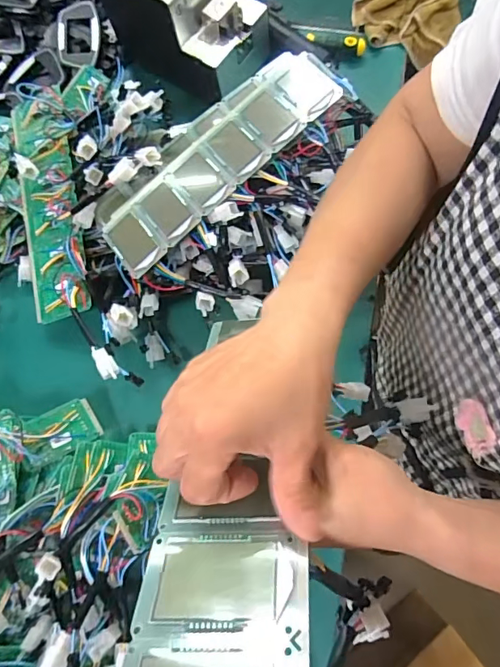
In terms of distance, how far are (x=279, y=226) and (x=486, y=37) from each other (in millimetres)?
271

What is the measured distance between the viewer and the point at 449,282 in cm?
29.8

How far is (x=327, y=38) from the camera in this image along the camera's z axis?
2.195 ft

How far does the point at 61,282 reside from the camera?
0.556 metres

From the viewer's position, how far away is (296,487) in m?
0.232

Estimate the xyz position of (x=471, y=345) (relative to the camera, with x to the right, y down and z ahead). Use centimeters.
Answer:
(14.5, 0.7, 28.6)

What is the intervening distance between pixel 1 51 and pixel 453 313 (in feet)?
2.428

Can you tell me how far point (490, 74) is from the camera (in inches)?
9.66

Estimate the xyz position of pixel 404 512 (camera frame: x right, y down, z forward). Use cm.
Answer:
(8.4, 9.6, 24.0)

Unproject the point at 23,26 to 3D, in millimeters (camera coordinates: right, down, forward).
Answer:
(-327, -454, 700)

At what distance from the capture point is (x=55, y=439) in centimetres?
51.1

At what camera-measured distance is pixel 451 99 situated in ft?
0.890

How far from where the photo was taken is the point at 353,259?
0.856 feet

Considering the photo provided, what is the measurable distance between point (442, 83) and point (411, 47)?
491 millimetres

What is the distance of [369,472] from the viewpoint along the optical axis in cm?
24.7

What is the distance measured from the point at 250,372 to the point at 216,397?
0.066ft

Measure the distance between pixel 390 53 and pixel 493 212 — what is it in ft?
1.798
